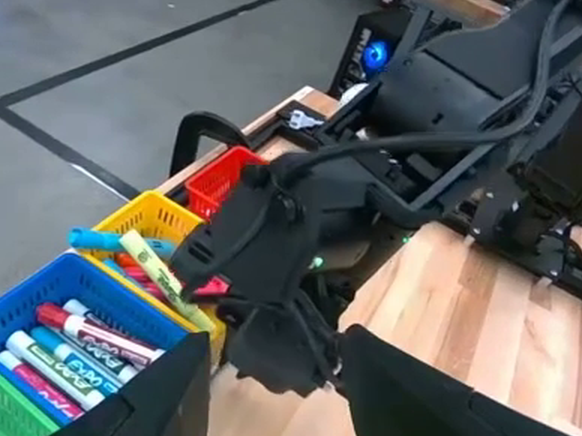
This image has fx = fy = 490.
If the robot shifts sideways to the camera's right, does it go toward or away from the blue bin at column 69, row 279?
Away from.
If I add a logo on one half, which half makes it overlap the part of the blue bin at column 69, row 279, left or right?
Left.
In the camera image, if the gripper moves a little to the right, is it moving away from or toward the red-capped marker at column 56, row 318?
Away from.
Which way should the red-capped marker at column 56, row 318 slide to get farther from the centre of the photo, left or right?
Left.
